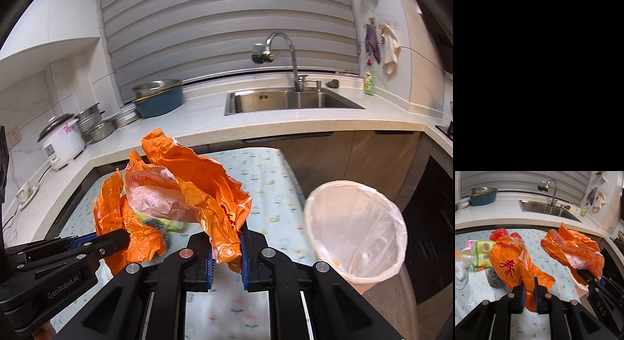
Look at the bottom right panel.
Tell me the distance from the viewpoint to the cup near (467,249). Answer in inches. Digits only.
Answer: 9.4
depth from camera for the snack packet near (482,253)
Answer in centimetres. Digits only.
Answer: 23.8
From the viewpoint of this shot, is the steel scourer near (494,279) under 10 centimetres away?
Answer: no
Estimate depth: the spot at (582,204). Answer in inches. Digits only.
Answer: 40.1
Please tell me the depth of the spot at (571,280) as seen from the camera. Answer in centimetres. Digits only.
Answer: 31.0
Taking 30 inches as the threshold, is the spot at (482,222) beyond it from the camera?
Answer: no
